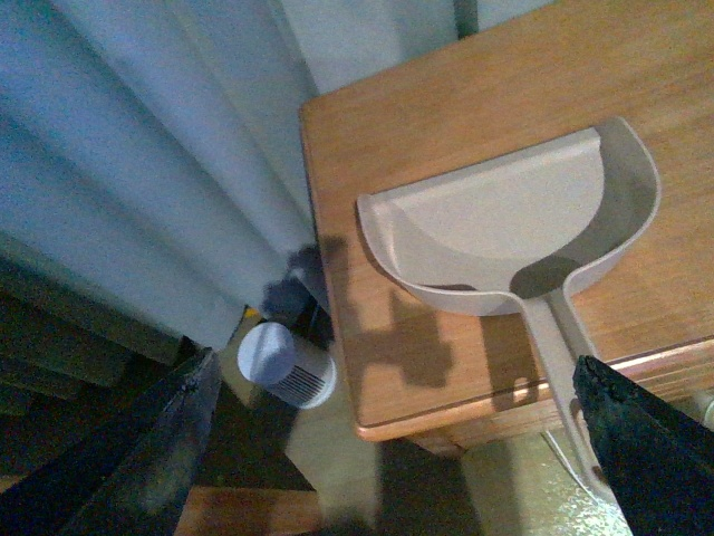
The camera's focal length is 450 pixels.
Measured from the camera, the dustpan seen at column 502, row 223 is 15.5 in away.
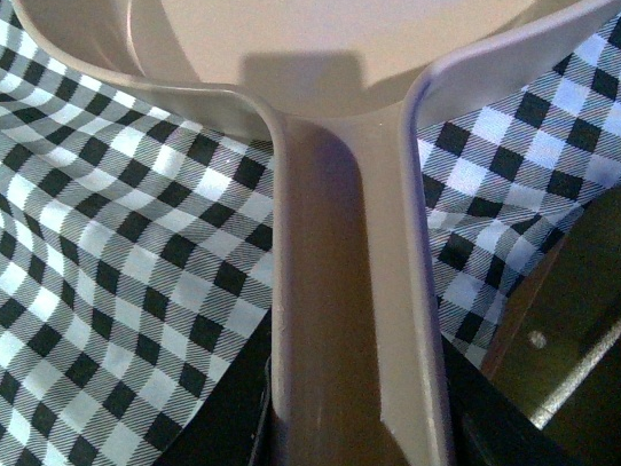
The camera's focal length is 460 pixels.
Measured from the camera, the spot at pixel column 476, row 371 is 3.1 in away.
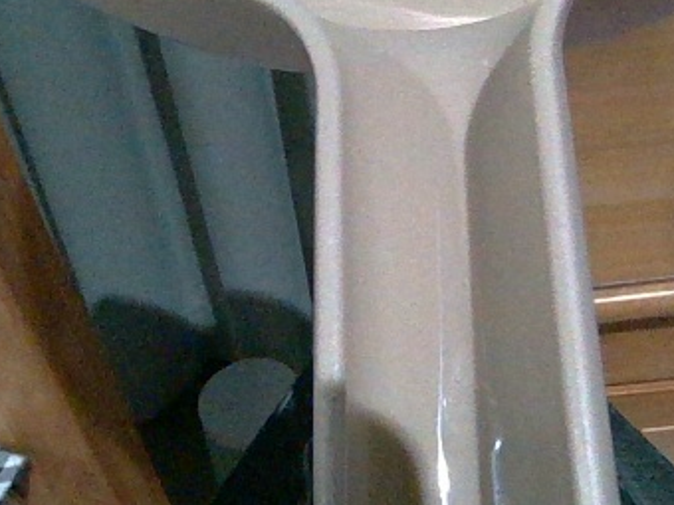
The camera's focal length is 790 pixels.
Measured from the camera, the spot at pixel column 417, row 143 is 4.2 in away.
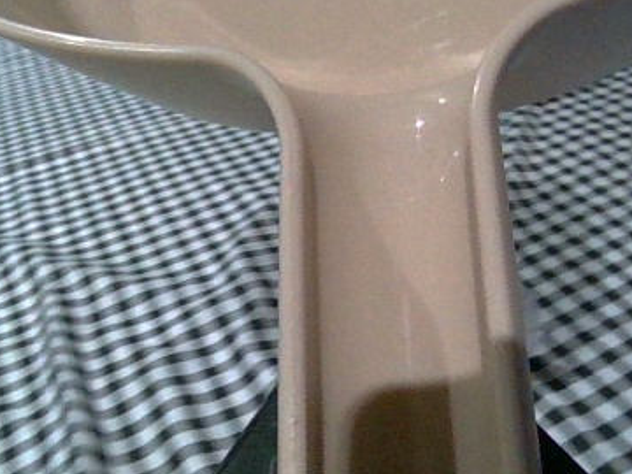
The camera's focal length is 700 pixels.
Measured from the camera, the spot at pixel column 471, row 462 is 3.0 in away.
